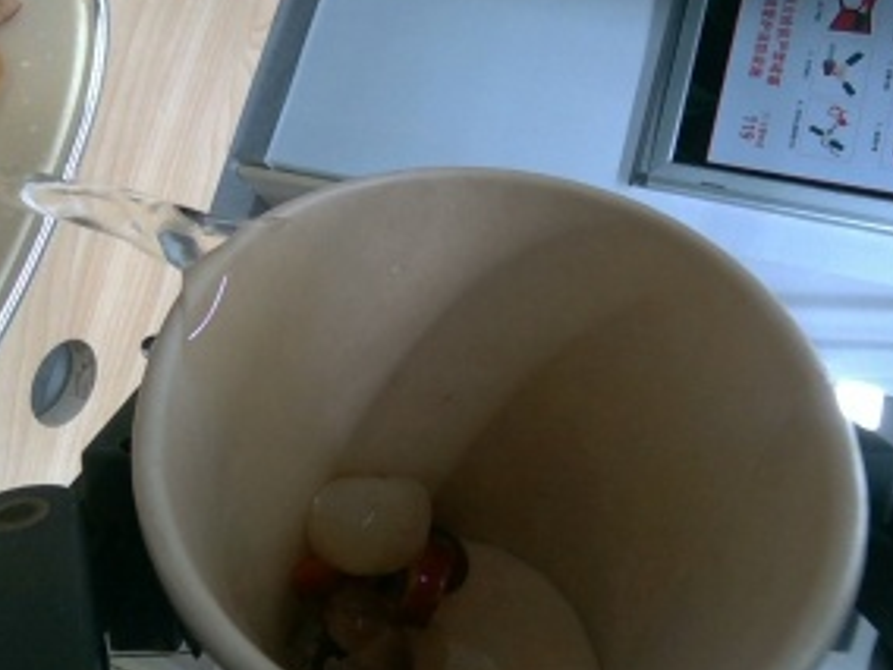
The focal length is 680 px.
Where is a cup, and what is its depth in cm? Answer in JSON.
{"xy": [470, 331], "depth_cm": 11.8}
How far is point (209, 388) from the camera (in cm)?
8.3
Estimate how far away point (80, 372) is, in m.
0.382
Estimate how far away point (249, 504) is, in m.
0.097
